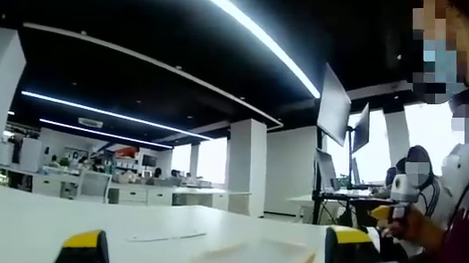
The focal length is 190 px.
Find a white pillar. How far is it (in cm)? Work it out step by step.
Pixel: (248, 135)
Edge pixels: (227, 167), (265, 168)
Apparent span = sqrt((265 - 227)**2 + (168 - 167)**2) = 38 px
Actual span ~ 102.6 cm
Distance = focal length * actual span / apparent span = 190 * 102.6 / 38 = 513.0 cm
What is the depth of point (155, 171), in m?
5.075
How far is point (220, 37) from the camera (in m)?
2.432
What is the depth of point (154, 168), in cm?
586.5
